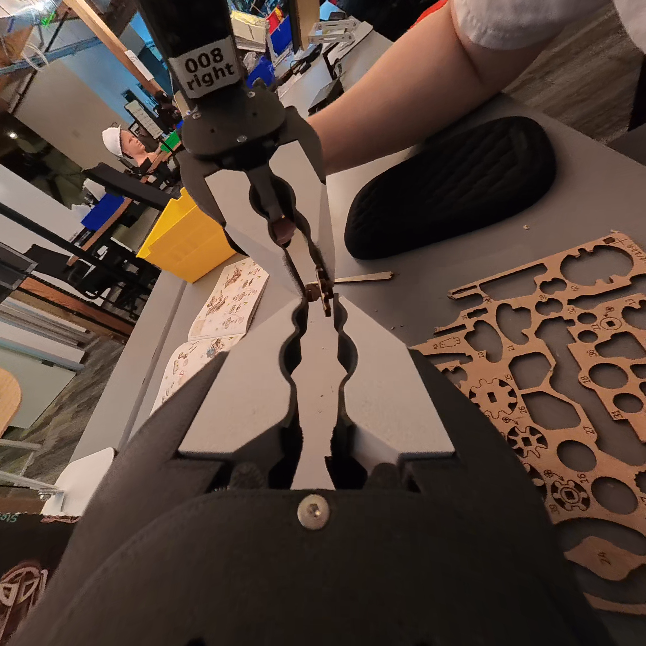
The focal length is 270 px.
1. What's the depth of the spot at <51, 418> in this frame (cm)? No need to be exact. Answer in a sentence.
Relative to the camera, the spot at <51, 418> sits at a depth of 310 centimetres.
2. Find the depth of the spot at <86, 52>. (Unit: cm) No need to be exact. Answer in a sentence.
The spot at <86, 52> sits 471 centimetres from the camera.
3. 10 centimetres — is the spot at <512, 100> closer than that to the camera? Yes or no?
No
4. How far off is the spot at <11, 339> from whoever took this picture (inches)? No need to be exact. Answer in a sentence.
From the lens, the spot at <11, 339> is about 118 inches away.
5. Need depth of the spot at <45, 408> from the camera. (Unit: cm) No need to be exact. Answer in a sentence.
The spot at <45, 408> is at a depth of 337 centimetres.
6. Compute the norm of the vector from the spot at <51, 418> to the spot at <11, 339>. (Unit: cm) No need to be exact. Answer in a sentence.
A string stretched from the spot at <51, 418> to the spot at <11, 339> would measure 98 centimetres.
